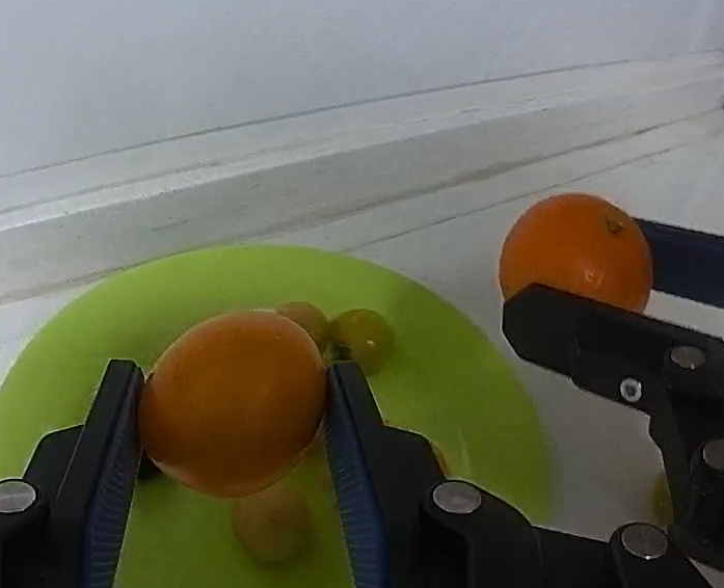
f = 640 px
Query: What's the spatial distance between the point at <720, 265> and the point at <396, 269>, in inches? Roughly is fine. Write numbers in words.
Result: Eight inches.
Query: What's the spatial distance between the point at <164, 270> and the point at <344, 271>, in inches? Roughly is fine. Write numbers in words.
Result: Three inches.
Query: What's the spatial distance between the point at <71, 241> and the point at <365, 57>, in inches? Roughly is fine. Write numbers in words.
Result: Seven inches.
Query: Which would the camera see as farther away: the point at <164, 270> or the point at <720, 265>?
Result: The point at <164, 270>.
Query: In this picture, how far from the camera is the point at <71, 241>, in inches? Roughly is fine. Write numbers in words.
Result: Eleven inches.
